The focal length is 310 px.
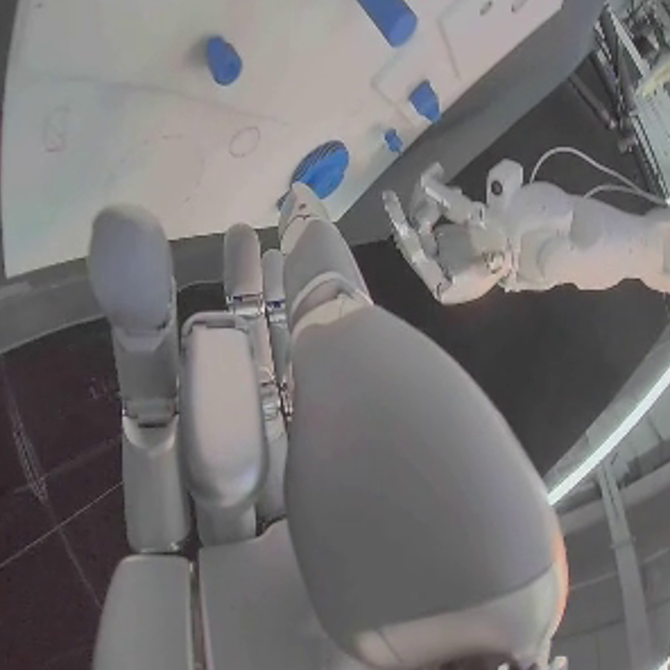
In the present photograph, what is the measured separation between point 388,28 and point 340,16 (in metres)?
0.050

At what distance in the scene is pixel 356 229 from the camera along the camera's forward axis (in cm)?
57.4

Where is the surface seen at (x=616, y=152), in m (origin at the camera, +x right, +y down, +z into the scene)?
(0.685, -0.359, 0.491)

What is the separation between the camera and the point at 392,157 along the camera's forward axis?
14.74 inches

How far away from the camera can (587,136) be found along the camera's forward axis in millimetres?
521

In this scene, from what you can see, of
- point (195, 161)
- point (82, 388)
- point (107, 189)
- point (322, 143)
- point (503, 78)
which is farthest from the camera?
point (82, 388)

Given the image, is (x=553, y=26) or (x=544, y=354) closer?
(x=553, y=26)

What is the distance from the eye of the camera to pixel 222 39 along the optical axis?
0.104 metres

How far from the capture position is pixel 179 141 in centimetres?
15.1

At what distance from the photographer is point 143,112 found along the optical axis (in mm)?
118

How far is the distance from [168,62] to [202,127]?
0.054 meters

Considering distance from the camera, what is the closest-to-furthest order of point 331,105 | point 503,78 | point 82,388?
point 331,105, point 503,78, point 82,388

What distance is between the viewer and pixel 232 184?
0.218 meters

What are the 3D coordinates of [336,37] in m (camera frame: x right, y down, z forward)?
(-0.002, -0.140, 0.146)

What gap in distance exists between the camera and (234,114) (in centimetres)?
16.0

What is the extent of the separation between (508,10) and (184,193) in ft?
0.992

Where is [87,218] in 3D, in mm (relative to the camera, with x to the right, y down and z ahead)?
(-149, -54, 144)

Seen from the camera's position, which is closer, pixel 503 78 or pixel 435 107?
pixel 435 107

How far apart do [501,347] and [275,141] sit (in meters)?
0.780

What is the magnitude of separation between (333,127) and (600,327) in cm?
84.7

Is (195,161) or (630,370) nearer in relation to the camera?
(195,161)

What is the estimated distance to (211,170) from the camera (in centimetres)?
19.0

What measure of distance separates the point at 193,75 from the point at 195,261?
180 mm
